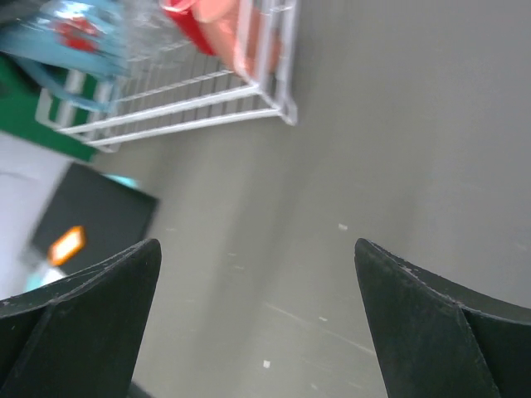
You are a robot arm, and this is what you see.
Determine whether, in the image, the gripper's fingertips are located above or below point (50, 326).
In the image, the gripper's fingertips are above point (50, 326).

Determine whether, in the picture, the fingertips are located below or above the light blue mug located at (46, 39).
The fingertips appear below the light blue mug located at (46, 39) in the picture.

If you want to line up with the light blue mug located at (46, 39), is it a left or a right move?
From what I can see, left.

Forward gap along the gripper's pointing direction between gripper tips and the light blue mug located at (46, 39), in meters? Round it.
The light blue mug located at (46, 39): 0.16 meters.

